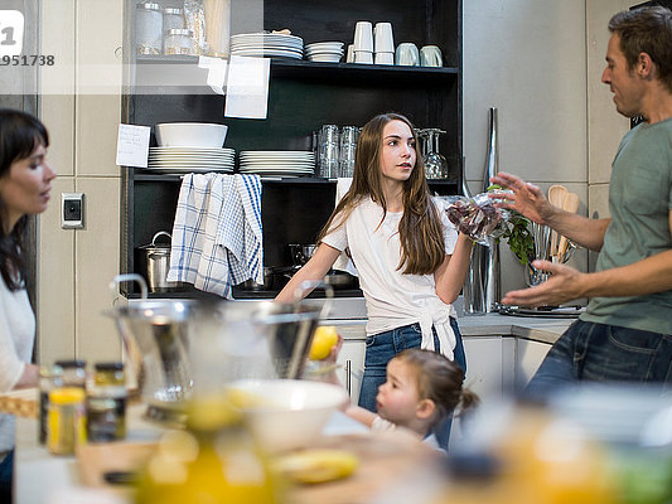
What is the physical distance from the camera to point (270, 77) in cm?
341

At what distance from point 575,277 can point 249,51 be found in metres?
1.78

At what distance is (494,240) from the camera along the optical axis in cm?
336

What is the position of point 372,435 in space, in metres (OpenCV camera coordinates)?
(0.05, 0.25, 1.14)

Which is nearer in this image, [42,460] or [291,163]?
[42,460]

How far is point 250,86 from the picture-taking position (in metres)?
3.17

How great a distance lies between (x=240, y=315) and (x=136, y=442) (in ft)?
0.78

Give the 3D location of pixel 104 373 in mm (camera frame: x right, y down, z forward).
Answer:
(-315, 165, 1129)

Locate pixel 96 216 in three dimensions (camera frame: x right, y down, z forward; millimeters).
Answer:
(-951, -143, 3304)

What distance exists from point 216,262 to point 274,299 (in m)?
0.26

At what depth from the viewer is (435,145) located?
3.35m

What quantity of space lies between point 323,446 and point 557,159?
116 inches

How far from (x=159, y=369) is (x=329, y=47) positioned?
2325mm

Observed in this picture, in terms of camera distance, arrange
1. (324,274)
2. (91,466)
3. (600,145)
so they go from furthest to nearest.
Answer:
(600,145)
(324,274)
(91,466)

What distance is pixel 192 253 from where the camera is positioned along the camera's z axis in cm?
304

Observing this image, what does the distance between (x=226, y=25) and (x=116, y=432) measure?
2349mm

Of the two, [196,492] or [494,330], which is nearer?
[196,492]

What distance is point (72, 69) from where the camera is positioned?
330 centimetres

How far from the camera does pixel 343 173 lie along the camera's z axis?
10.6 feet

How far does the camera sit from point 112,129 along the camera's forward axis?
3323 millimetres

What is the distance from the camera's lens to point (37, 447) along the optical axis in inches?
45.8

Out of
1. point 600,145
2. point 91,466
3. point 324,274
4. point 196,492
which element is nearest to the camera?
point 196,492

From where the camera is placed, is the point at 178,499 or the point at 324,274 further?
the point at 324,274
